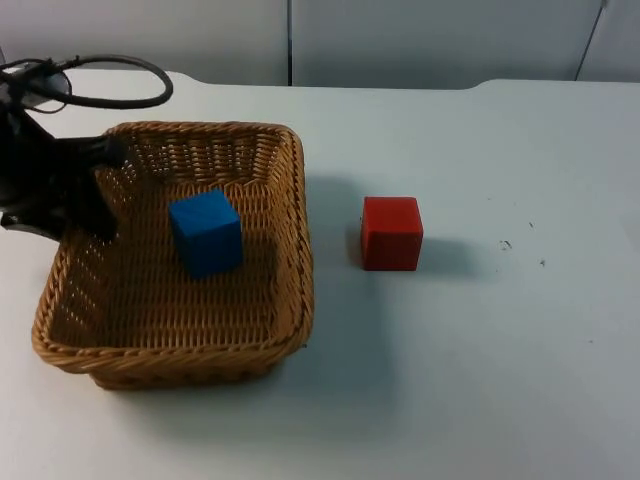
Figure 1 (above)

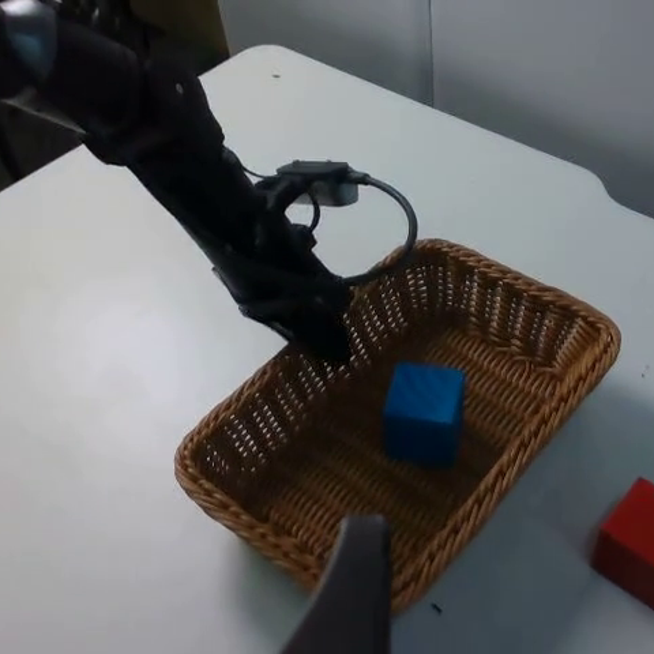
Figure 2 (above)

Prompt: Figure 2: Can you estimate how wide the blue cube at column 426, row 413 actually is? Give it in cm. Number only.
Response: 5.3

